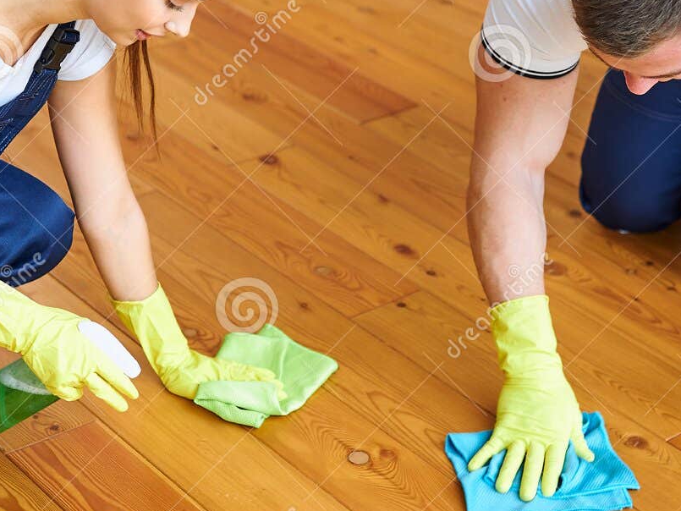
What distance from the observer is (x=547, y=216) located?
218 cm

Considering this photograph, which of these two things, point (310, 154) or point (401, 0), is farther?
point (401, 0)

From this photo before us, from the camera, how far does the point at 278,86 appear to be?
2.48 meters

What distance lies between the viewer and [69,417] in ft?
5.74

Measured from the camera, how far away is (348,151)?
2302mm

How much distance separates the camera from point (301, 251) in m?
2.07

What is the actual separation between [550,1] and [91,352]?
650mm

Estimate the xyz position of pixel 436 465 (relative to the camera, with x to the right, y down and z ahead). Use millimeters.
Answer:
(118, 257, 1694)

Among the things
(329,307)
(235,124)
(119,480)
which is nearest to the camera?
(119,480)

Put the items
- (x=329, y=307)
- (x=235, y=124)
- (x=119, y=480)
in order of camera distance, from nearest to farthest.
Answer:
(x=119, y=480)
(x=329, y=307)
(x=235, y=124)

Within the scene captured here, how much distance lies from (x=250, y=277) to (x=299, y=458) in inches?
15.4

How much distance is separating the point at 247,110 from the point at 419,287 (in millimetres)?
575

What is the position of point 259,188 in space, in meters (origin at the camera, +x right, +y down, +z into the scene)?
(-0.13, -0.11, 2.21)

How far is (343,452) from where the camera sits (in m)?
1.71

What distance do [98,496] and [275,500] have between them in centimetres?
21

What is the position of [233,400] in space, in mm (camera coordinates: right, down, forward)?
(-134, 181, 1730)

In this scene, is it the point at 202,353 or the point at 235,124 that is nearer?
the point at 202,353

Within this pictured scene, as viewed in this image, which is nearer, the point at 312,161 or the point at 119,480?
the point at 119,480

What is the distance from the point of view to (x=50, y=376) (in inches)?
60.1

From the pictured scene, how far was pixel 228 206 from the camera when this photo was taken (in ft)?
7.09

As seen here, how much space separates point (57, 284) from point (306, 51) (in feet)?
2.71

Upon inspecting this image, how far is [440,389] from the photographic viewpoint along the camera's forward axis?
1.82 metres

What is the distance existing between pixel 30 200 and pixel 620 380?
2.66 ft
